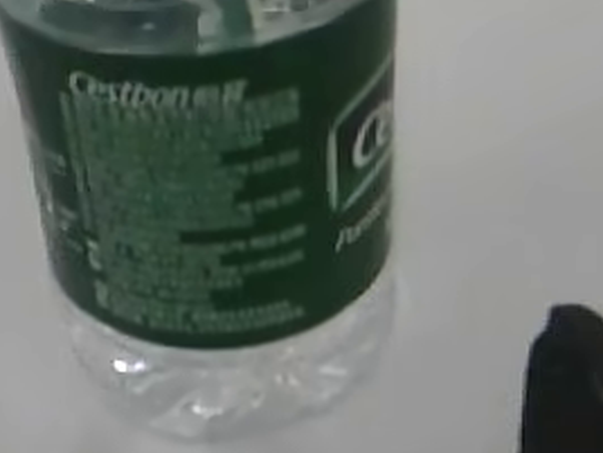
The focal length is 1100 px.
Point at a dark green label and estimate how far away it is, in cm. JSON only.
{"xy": [214, 188], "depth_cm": 15.1}
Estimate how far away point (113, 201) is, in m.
0.157
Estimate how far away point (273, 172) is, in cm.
15.1
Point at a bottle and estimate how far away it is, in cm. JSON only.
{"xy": [239, 82], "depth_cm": 14.2}
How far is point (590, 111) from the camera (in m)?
0.250
